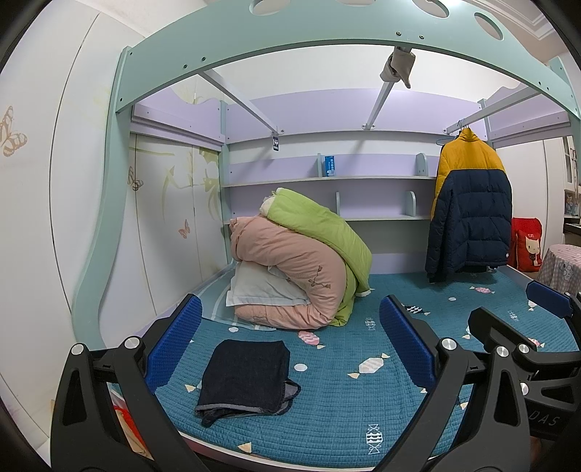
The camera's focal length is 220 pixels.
the dark denim garment at (247,378) camera depth (millimetres)	539
far object the white pillow at (261,287) vs the teal bed cover at (363,407)	white pillow
point (244,297) camera depth (millimetres)	882
est. distance the white pillow at (261,287) to the teal bed cover at (363,407) (millimetres)	609
3D dist point (244,297) to the dark denim garment at (247,378) (millimetres)	382
